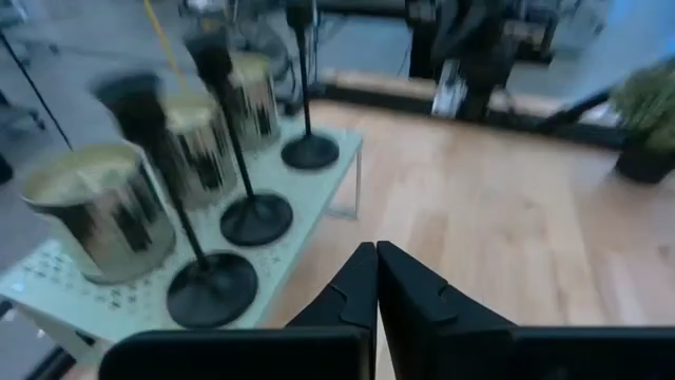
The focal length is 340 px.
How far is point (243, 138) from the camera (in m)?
0.40
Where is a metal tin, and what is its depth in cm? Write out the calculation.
Pixel: (103, 239)
Edges: (71, 152), (128, 280)
Apparent size = sqrt((128 - 71)**2 + (280 - 152)**2) = 140 px
Actual size ~ 11.0 cm
Depth = focal length * actual size / apparent size = 340 * 11.0 / 140 = 26.7 cm
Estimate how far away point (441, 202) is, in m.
0.55
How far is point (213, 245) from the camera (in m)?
0.30
